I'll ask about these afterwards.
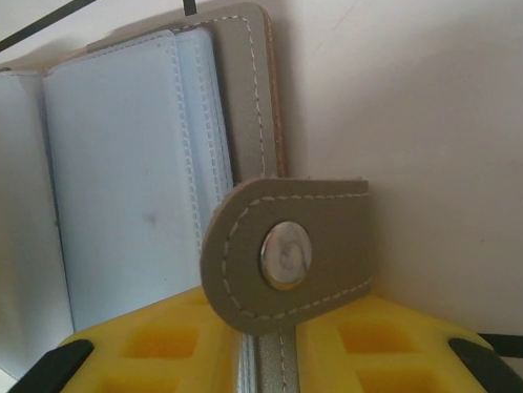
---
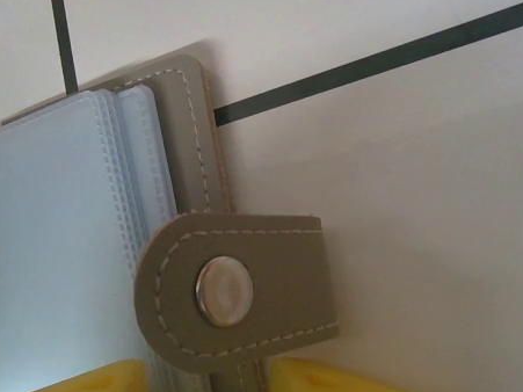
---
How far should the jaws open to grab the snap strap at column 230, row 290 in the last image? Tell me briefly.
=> roughly 21mm
